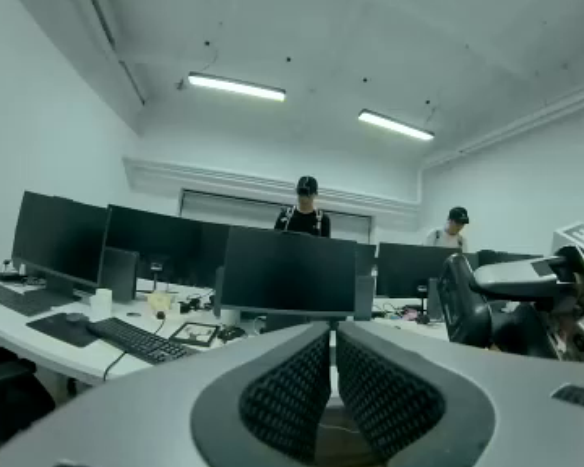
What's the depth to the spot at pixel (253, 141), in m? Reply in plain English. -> The range from the camera to the spot at pixel (253, 141) is 3.82 m.
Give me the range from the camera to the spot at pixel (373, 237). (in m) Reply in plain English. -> From the viewpoint of this photo, the spot at pixel (373, 237) is 4.31 m away.
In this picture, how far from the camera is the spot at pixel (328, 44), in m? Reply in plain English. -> The depth of the spot at pixel (328, 44) is 2.35 m.
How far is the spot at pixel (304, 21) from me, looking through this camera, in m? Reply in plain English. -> Looking through the camera, the spot at pixel (304, 21) is about 2.09 m away.
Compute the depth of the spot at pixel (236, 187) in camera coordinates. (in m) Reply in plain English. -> Seen from the camera, the spot at pixel (236, 187) lies at a depth of 3.80 m.
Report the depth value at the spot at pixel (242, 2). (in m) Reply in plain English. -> The spot at pixel (242, 2) sits 1.92 m from the camera.
